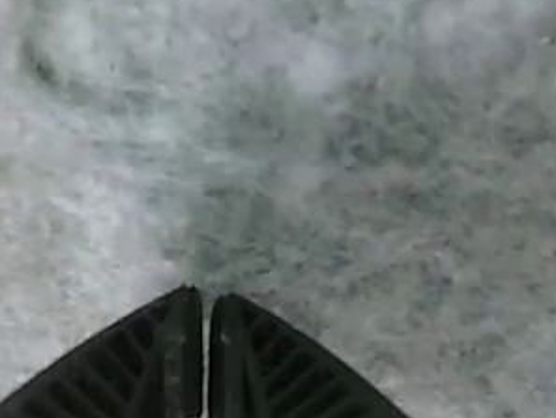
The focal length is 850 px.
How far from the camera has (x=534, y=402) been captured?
0.137 meters

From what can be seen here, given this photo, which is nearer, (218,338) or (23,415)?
(23,415)

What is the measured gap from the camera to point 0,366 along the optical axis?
0.427ft

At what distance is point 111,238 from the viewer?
123 millimetres

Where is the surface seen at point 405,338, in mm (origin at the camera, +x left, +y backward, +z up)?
(-19, -132, -20)

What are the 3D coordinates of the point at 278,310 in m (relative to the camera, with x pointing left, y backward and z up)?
(0.000, -0.129, -0.015)

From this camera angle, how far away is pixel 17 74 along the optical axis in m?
0.114

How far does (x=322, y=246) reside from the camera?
0.125 m

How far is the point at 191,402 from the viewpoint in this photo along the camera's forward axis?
0.378 feet

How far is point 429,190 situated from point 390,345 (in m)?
0.026

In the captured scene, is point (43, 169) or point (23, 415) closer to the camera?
point (23, 415)

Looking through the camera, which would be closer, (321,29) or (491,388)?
(321,29)

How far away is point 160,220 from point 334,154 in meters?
0.027

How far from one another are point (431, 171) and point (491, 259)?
1.7 centimetres

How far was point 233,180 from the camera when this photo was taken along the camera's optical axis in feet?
0.397

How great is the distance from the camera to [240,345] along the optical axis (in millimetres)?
113

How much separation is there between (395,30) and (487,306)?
44 millimetres

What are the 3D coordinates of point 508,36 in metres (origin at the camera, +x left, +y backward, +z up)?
(-0.031, -0.115, 0.023)

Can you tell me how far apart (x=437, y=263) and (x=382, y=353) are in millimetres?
17

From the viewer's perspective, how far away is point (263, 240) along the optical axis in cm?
12.4
